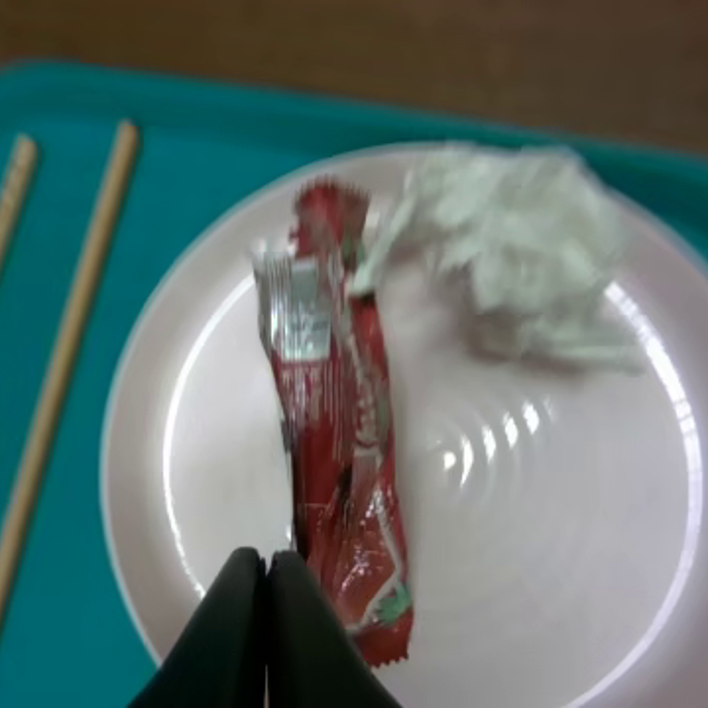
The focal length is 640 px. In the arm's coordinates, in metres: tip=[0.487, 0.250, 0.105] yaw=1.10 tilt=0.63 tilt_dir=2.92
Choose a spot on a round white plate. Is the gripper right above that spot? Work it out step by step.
Round white plate: pixel (598, 484)
Where the gripper would land: (320, 530)
Offset right in the picture ~ 0.078 m
Offset up in the picture ~ 0.013 m
Picture right, in the arm's axes = (cos(yaw), sin(yaw)) = (cos(1.10), sin(1.10)) = (0.454, 0.891)
Picture up, in the arm's axes = (-sin(yaw), cos(yaw)) = (-0.891, 0.454)
Move = offset right * picture right + offset up * picture up = 0.078 * (0.454, 0.891) + 0.013 * (-0.891, 0.454) = (0.024, 0.075) m
Goal = tip + move = (0.487, 0.250) + (0.024, 0.075) = (0.511, 0.325) m
Length of the move = sqrt(0.024**2 + 0.075**2) = 0.079 m
Lined up (within 0.02 m)? 0.079 >= 0.02, so no
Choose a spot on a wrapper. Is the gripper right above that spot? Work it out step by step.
Wrapper: pixel (354, 465)
Where the gripper would land: (320, 530)
Offset right in the picture ~ 0.010 m
Offset up in the picture ~ 0.018 m
Picture right, in the arm's axes = (cos(yaw), sin(yaw)) = (cos(1.10), sin(1.10)) = (0.454, 0.891)
Picture up, in the arm's axes = (-sin(yaw), cos(yaw)) = (-0.891, 0.454)
Move = offset right * picture right + offset up * picture up = 0.010 * (0.454, 0.891) + 0.018 * (-0.891, 0.454) = (-0.011, 0.017) m
Goal = tip + move = (0.487, 0.250) + (-0.011, 0.017) = (0.476, 0.267) m
Length of the move = sqrt((-0.011)**2 + 0.017**2) = 0.02025 m
Lined up (within 0.02 m)? 0.02025 >= 0.02, so no
